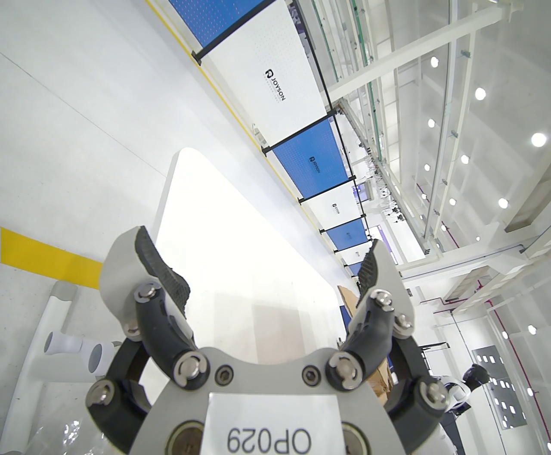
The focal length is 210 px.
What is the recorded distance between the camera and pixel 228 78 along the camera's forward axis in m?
2.29

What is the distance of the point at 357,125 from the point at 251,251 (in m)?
7.34

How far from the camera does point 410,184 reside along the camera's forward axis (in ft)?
21.08

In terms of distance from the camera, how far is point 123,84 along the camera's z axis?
3.660 feet

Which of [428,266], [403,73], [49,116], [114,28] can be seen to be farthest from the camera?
[428,266]

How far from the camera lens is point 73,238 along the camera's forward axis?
687 mm

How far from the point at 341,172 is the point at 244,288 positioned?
11.930 feet

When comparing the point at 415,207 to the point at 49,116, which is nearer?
the point at 49,116

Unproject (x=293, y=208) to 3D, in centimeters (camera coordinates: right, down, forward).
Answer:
(45.0, -41.3, 356.8)

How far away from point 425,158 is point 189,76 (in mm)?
6296

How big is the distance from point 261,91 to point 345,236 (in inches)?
151.28

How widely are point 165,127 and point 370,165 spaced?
6.49 m

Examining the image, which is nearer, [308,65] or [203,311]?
[203,311]

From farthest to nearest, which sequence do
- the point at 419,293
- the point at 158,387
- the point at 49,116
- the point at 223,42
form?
the point at 419,293, the point at 223,42, the point at 49,116, the point at 158,387

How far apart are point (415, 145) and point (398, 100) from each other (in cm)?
133.8

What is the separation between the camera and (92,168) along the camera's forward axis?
0.83 meters

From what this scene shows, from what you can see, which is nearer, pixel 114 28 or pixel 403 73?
pixel 114 28

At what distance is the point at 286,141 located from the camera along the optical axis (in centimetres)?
302.0

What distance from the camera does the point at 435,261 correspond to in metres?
5.78

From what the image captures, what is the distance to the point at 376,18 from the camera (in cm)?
398.3

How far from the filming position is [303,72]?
2.26m

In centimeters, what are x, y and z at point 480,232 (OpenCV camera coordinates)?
(586.7, -0.1, 532.1)

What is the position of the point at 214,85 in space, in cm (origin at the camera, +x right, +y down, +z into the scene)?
(-60.2, -164.3, 225.6)
